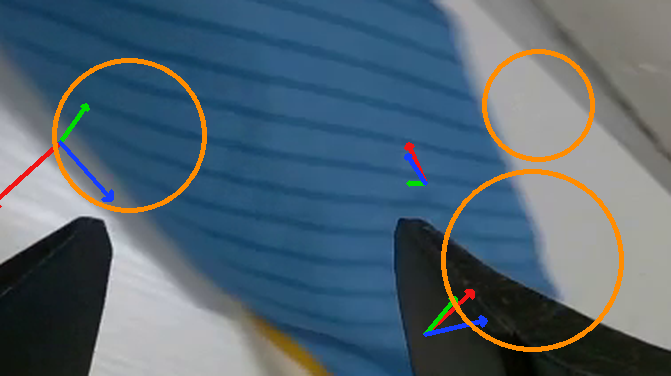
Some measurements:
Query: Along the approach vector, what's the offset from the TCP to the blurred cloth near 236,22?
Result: The along-axis distance from the fingertips to the blurred cloth near 236,22 works out to 123mm.
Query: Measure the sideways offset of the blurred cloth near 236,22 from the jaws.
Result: Relative to the jaws, the side-to-side position of the blurred cloth near 236,22 is 8mm to the left.
